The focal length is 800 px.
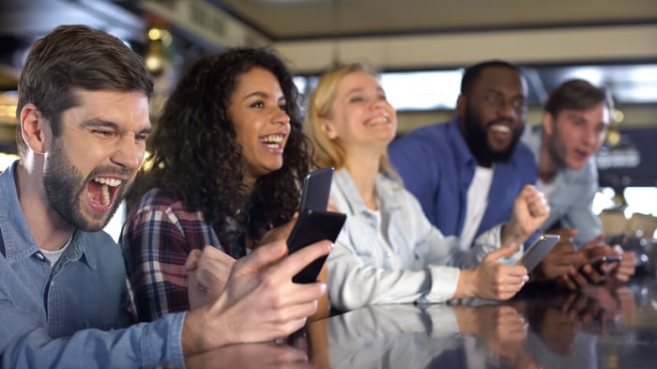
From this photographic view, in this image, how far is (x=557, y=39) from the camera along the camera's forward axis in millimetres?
8141

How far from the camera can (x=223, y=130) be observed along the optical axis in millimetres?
1797

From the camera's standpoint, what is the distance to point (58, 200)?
3.96 feet

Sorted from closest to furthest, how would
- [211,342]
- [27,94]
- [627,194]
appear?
[211,342] → [27,94] → [627,194]

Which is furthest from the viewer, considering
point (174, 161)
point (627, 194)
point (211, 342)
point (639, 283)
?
point (627, 194)

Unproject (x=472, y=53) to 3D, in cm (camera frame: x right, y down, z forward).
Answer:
(148, -135, 827)

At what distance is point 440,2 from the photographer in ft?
24.8

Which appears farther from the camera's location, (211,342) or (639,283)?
(639,283)

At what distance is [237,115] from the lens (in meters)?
1.83

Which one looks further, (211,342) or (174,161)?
(174,161)

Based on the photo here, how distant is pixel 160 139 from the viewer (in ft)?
6.15

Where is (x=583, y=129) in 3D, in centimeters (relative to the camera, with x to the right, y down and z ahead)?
(109, -24, 344)

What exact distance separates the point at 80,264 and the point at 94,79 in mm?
324

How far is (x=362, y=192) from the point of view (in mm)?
2326

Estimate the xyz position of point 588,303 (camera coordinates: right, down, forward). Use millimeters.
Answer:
(572, 263, 1773)

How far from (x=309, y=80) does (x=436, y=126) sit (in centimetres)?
576

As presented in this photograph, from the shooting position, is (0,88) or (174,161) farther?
(0,88)

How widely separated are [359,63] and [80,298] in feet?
4.48

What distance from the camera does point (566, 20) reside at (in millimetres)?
8047

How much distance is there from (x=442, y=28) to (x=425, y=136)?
5.66 m

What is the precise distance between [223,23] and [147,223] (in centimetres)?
631

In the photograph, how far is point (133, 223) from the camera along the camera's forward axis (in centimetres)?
157

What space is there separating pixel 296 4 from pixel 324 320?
21.7ft
